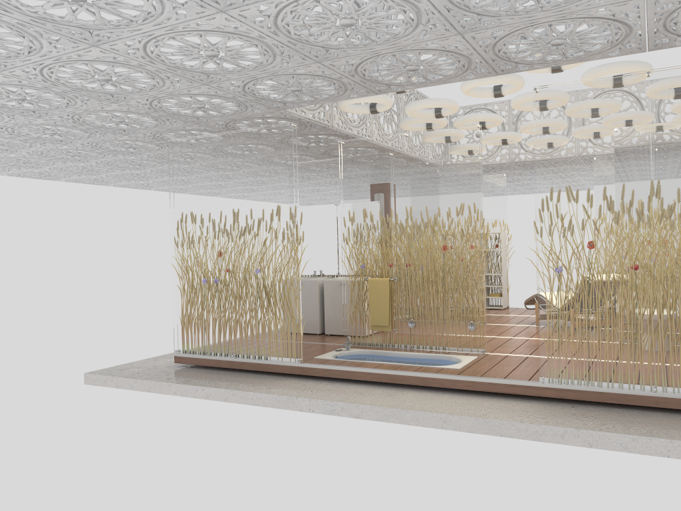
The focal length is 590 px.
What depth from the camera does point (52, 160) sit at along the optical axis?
9554 mm

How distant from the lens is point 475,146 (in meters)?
6.68

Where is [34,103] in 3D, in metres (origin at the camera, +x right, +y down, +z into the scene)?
(-3.11, -1.55, 6.01)

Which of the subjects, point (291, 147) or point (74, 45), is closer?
point (74, 45)

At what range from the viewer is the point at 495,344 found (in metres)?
7.32

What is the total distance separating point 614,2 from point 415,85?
213cm

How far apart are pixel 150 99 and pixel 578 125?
4088 millimetres

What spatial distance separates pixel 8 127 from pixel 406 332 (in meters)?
5.38

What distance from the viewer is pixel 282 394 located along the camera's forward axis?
5735mm

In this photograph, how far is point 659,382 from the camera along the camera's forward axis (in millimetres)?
4763

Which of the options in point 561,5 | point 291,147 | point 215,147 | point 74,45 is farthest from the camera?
point 215,147

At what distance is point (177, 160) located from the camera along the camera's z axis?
713 cm

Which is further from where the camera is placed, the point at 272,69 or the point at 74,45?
the point at 272,69

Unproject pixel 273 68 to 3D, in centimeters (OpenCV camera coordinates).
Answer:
(-57, -160, 505)

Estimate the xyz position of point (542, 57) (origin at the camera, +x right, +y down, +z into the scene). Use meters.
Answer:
(1.69, -1.66, 4.95)

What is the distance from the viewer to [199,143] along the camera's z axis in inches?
274

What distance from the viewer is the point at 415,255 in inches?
278

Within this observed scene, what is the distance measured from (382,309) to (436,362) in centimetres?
104

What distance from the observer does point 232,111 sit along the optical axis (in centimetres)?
662

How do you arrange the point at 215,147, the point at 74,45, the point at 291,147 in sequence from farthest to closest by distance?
the point at 215,147 > the point at 291,147 > the point at 74,45

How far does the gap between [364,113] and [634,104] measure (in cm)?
364

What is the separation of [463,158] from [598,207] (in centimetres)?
208

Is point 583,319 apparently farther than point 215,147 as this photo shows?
No
